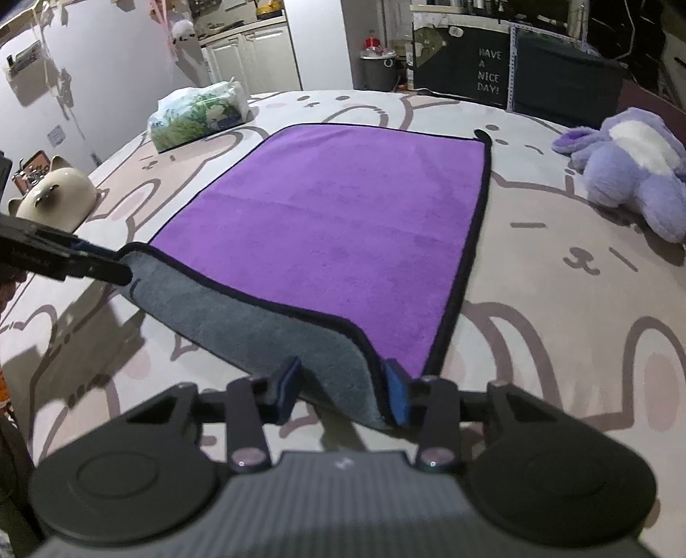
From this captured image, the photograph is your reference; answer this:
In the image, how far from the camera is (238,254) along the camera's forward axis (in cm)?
26.1

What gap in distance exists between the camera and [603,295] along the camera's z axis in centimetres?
18.8

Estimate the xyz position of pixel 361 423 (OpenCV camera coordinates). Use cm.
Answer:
(0.9, 7.2, 16.3)

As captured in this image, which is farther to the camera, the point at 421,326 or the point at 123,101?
the point at 123,101

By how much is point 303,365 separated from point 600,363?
0.194 m

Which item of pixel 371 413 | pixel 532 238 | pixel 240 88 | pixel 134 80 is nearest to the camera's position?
pixel 371 413

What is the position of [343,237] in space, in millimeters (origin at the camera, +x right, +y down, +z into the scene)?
(0, -44, 256)

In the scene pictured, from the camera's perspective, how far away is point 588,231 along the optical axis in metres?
0.230

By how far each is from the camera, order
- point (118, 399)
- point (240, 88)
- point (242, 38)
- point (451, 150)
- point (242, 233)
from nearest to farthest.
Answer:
point (118, 399) → point (242, 233) → point (451, 150) → point (240, 88) → point (242, 38)

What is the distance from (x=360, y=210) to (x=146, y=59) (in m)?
1.134

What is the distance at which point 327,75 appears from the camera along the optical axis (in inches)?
74.18

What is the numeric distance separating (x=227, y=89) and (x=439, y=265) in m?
0.480

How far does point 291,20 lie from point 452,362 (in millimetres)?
2414

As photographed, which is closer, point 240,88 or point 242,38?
point 240,88

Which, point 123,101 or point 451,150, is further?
point 123,101

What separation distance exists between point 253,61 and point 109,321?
2612 mm

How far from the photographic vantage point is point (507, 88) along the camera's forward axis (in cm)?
145.5

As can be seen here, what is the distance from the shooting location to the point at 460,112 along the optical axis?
1.335 ft

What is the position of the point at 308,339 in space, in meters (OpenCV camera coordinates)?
(-0.020, 0.027, 0.178)

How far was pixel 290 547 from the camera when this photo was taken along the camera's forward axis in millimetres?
35

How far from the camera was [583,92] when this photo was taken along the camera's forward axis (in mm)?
655

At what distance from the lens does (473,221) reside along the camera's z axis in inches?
9.81

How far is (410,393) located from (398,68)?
2.311 meters
